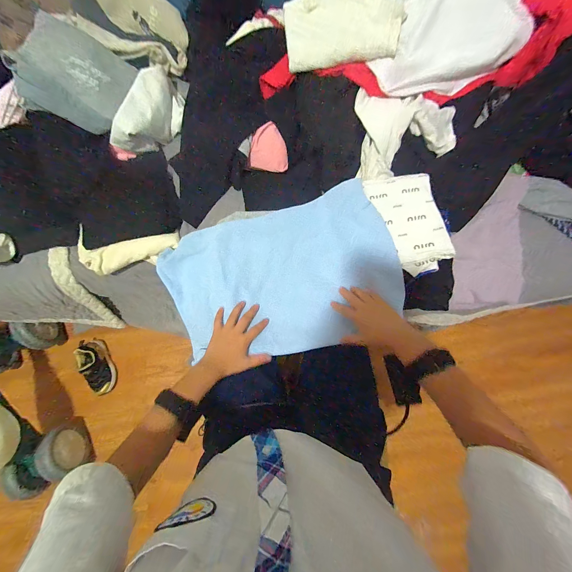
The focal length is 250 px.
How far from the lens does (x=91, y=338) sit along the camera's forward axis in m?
0.934

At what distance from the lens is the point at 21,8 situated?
0.549 m

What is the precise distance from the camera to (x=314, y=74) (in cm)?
49.5

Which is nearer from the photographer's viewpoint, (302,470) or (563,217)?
(302,470)

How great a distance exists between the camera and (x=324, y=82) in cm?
50.0

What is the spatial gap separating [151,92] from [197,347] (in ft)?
1.739

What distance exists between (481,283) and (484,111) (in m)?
0.338

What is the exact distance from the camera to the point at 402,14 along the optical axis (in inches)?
18.03

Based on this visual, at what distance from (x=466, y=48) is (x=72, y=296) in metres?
0.997

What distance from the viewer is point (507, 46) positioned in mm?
467

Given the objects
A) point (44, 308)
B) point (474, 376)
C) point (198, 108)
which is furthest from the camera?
point (474, 376)

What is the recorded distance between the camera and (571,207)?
54.7 centimetres

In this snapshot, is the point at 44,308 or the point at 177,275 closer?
the point at 177,275

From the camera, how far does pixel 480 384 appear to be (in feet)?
3.115

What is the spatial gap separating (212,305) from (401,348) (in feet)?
1.146

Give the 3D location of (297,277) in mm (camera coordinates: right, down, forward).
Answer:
(22, -16, 497)

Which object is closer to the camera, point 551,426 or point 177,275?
point 177,275

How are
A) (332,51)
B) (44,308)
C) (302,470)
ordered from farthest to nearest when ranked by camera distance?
(44,308) → (332,51) → (302,470)

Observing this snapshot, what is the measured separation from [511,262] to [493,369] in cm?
59.8

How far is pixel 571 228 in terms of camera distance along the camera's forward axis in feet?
1.823

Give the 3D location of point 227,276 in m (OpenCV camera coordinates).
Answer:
(-0.116, -0.019, 0.501)

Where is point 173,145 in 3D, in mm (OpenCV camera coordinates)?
(-259, -324, 581)

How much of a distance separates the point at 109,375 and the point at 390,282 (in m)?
0.974
